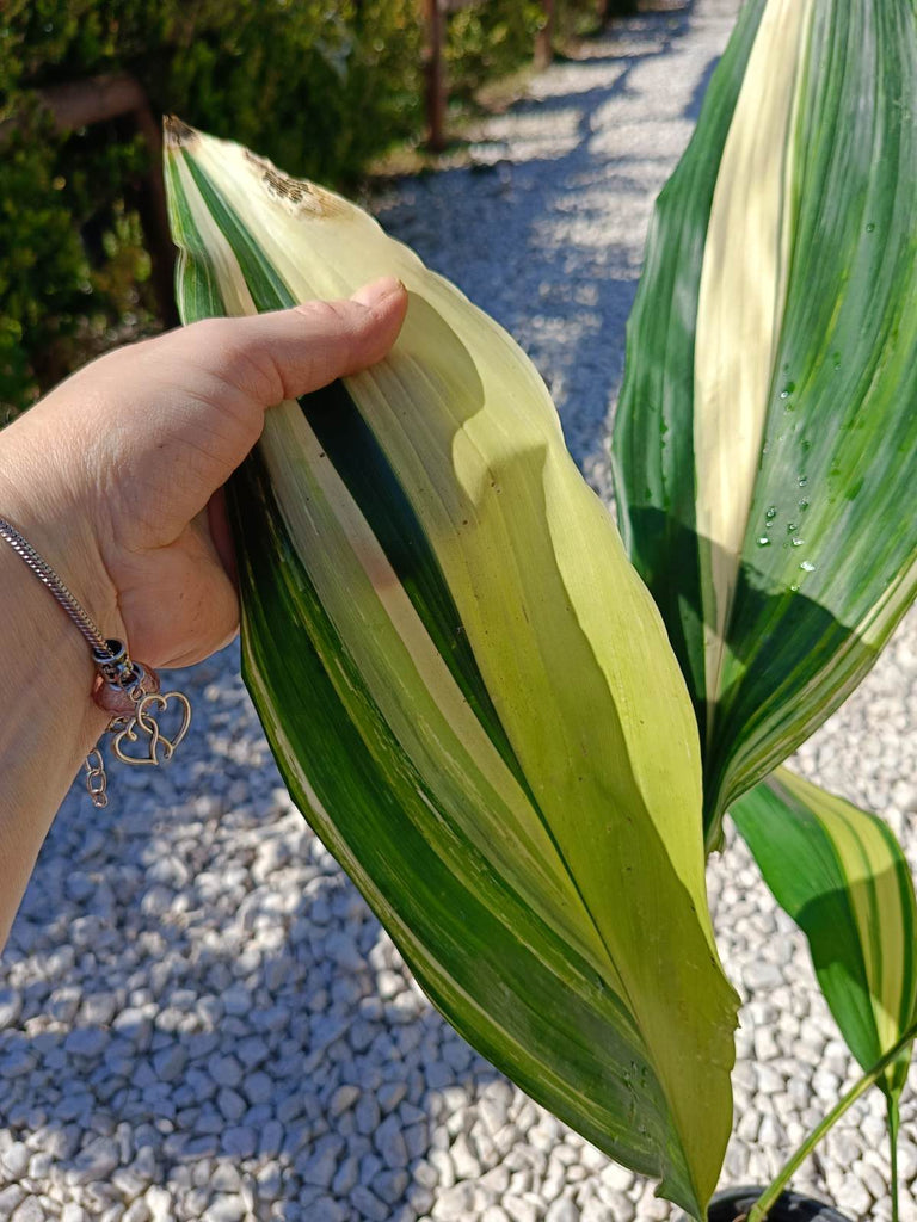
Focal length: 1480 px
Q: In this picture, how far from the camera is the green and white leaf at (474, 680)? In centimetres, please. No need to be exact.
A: 44
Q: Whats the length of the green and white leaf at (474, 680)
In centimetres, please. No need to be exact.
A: 34
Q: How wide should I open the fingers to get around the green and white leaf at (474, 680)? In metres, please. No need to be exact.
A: 0.12
